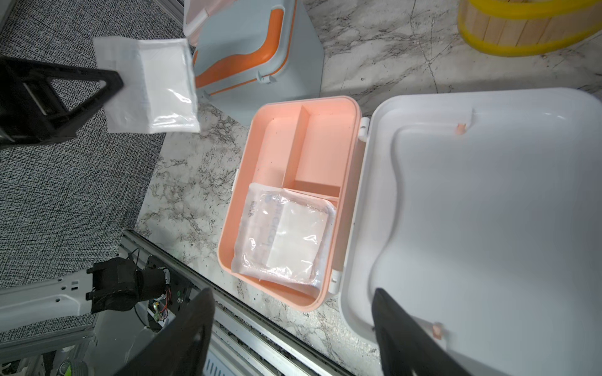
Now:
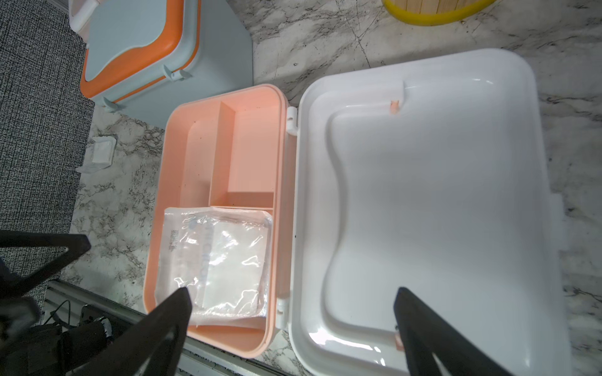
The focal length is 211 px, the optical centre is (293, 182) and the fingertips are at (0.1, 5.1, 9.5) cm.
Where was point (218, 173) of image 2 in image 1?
[291, 163]
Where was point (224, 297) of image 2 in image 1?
[285, 262]
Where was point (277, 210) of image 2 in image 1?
[341, 199]
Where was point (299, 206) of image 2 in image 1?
[360, 200]
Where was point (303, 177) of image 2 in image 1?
[366, 177]
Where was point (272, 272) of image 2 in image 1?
[331, 248]
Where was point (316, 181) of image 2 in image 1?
[377, 182]
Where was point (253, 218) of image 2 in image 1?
[316, 204]
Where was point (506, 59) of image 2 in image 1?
[584, 100]
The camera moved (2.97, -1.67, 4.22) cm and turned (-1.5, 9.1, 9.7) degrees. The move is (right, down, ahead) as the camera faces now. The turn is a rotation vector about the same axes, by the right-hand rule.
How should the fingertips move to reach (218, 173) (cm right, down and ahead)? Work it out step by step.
Same point in image 1: (291, 163)
Lens distortion: small
Corrected for the turn = (291, 163) rotated by (1.5, -9.1, -9.7) degrees = (254, 161)
Shift in x = 254 - 218 = 36 px
Pixels from centre = 254 - 293 = -39 px
Depth = (focal length * move right - pixels from centre * move ahead) / shift = (211 * 2.97 - (-39) * 4.22) / 36 = (626.67 - (-164.58)) / 36 = 791.25 / 36 = 22.0 cm
Right of the camera = (x - centre x) * depth / focal length = (218 - 293) * 22.0 / 211 = -7.8 cm
Down from the camera = (y - centre y) * depth / focal length = (173 - 182) * 22.0 / 211 = -0.9 cm
Offset = (right, down, depth) - fingertips = (-7.8, -0.9, 22.0) - (0.1, 5.1, 9.5) = (-7.9, -6.0, 12.5) cm
Would closing now pinch that exact spot? no
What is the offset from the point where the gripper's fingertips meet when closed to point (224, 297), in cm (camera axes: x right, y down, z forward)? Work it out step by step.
Same point in image 1: (285, 262)
Lens distortion: small
Corrected for the turn = (285, 262) rotated by (1.5, -9.1, -9.7) degrees = (265, 260)
Shift in x = 265 - 224 = 41 px
Pixels from centre = 265 - 293 = -28 px
Depth = (focal length * move right - pixels from centre * move ahead) / shift = (211 * 2.97 - (-28) * 4.22) / 41 = (626.67 - (-118.16)) / 41 = 744.83 / 41 = 18.2 cm
Right of the camera: about -6.0 cm
Down from the camera: about 9.2 cm
Offset = (right, down, depth) - fingertips = (-6.0, 9.2, 18.2) - (0.1, 5.1, 9.5) = (-6.1, 4.1, 8.7) cm
Would closing now pinch that exact spot? no
